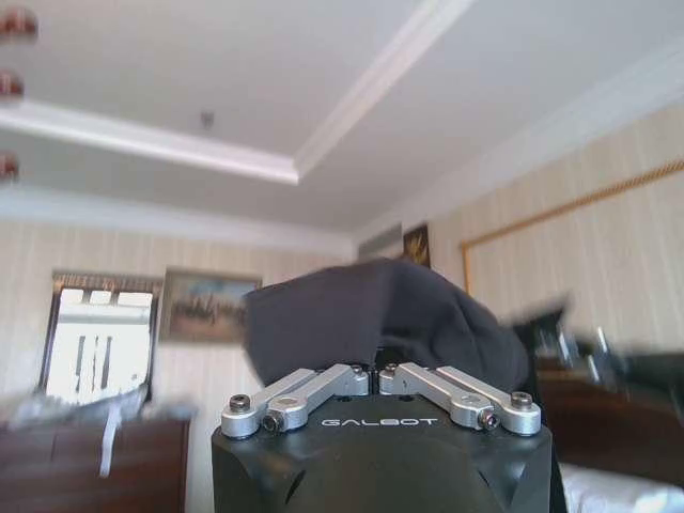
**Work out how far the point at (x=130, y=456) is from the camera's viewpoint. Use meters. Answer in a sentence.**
That's 2.65 m.

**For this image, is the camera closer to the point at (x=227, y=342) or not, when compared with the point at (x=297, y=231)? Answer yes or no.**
yes

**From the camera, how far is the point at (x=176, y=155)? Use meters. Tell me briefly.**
Around 2.70 m.

